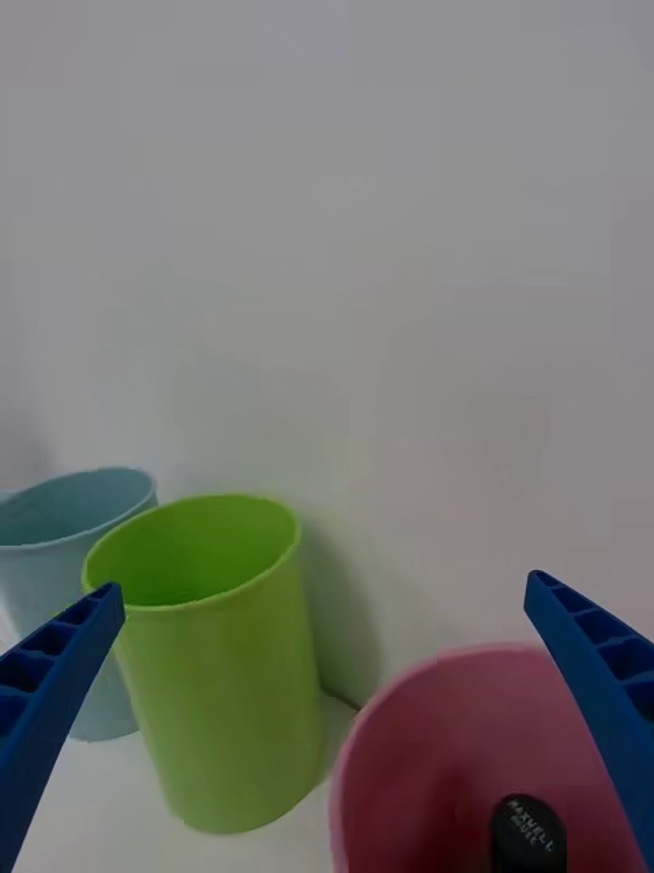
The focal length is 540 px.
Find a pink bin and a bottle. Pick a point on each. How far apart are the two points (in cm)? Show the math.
Pink bin: at (428, 768), depth: about 27.9 cm
Bottle: at (518, 832), depth: about 21.8 cm
Offset across the image: about 2.7 cm
Depth offset = 27.9 - 21.8 = 6.1 cm
Distance = sqrt(offset across the image^2 + depth offset^2) = sqrt(2.7^2 + 6.1^2) = 6.7 cm
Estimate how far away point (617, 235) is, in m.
0.246
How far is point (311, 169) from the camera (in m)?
0.348
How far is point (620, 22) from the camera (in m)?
0.223
